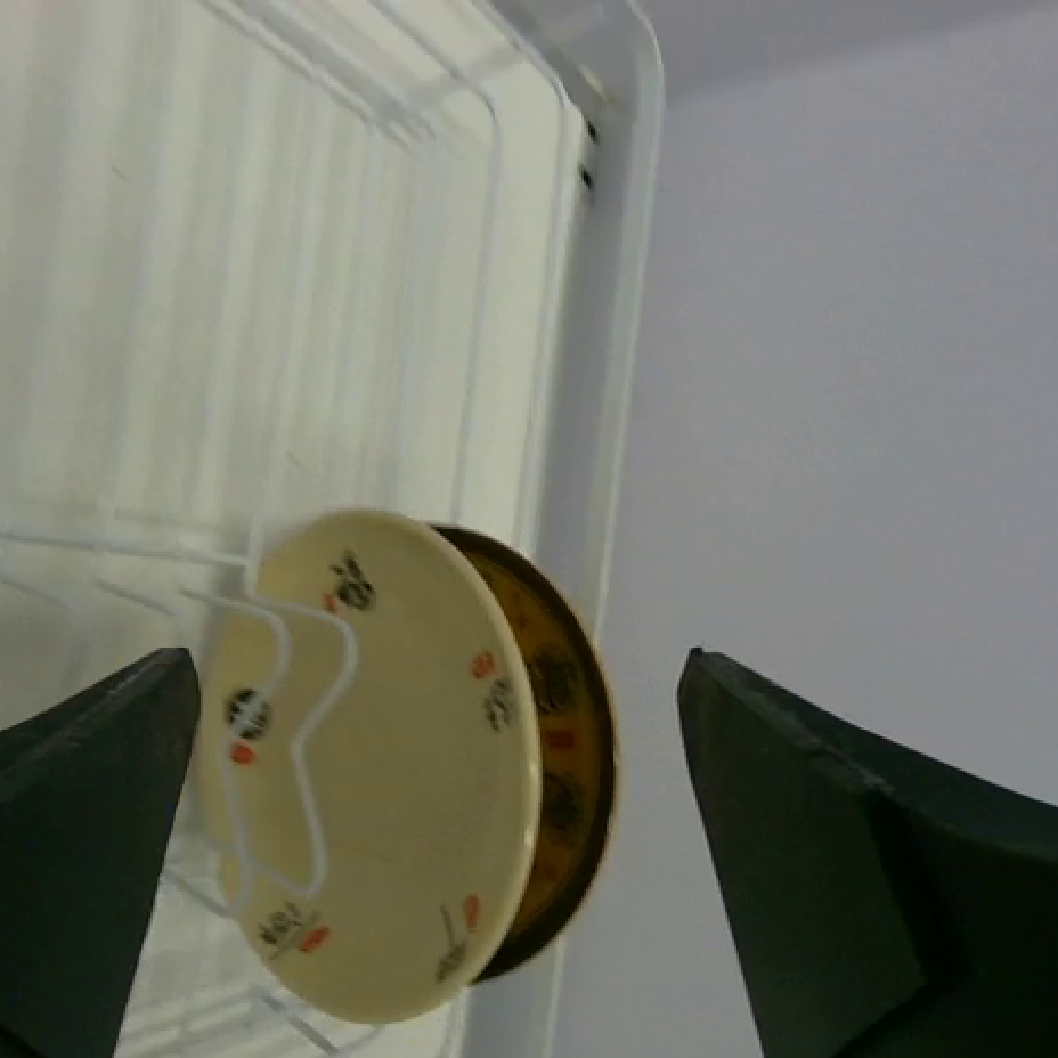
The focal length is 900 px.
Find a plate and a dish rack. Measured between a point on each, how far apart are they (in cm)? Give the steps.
Plate: pixel (422, 762), depth: about 27.1 cm
Dish rack: pixel (99, 295), depth: about 28.6 cm
Difference in the image plane: about 17.9 cm
Depth difference = 28.6 - 27.1 = 1.5 cm
Total distance = sqrt(difference in the image plane^2 + depth difference^2) = sqrt(17.9^2 + 1.5^2) = 18.0 cm
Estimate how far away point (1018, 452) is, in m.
0.421
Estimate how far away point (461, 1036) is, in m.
0.513
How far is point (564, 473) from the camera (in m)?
0.554
